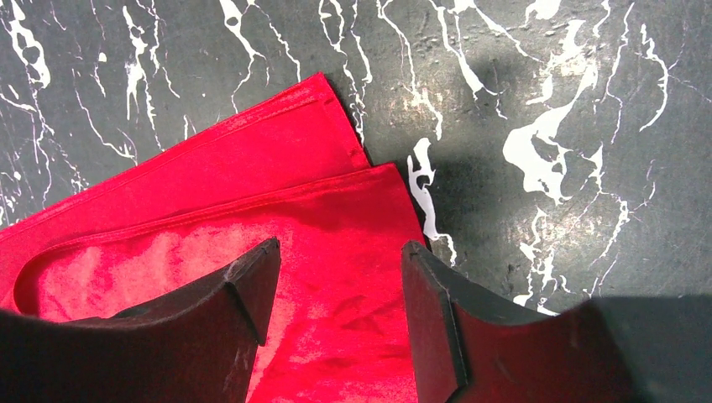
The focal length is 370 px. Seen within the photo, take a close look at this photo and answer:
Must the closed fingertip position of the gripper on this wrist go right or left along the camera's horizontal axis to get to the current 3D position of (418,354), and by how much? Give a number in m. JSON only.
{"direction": "right", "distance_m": 0.027}

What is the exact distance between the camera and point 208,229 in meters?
0.226

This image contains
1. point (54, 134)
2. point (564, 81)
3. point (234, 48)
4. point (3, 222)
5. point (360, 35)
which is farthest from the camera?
point (3, 222)

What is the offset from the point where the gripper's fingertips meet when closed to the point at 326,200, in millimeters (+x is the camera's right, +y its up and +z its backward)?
(-9, 20, -47)

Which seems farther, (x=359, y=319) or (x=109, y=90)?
(x=109, y=90)

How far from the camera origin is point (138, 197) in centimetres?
24.2

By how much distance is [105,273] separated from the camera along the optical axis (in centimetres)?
26.5

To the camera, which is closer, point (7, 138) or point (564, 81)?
point (564, 81)

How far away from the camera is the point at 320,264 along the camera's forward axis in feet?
0.678

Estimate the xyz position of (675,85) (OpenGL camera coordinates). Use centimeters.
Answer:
(12.5, 4.7, -14.1)

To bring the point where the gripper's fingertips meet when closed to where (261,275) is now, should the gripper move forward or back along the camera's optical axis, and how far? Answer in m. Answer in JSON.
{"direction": "back", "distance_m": 0.030}

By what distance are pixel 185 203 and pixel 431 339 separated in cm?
19.1

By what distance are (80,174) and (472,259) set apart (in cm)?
27.0

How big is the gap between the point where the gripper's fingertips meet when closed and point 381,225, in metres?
0.046

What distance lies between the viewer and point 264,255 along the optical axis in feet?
0.404

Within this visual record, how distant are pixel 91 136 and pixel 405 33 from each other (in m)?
0.218

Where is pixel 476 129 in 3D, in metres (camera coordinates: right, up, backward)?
(0.055, 0.035, -0.168)

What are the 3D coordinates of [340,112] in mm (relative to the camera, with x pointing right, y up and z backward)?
(-8, 47, -184)

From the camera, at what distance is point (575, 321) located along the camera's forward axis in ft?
0.128

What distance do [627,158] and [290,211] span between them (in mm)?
163

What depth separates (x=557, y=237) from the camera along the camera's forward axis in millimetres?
170

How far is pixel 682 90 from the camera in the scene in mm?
141

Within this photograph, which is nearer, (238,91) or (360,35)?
(360,35)

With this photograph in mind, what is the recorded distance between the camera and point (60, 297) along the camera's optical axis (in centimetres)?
29.5

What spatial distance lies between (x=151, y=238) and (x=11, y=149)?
140 millimetres

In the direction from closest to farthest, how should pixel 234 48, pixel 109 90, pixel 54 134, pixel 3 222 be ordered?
pixel 234 48, pixel 109 90, pixel 54 134, pixel 3 222

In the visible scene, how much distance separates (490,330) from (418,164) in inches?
5.24
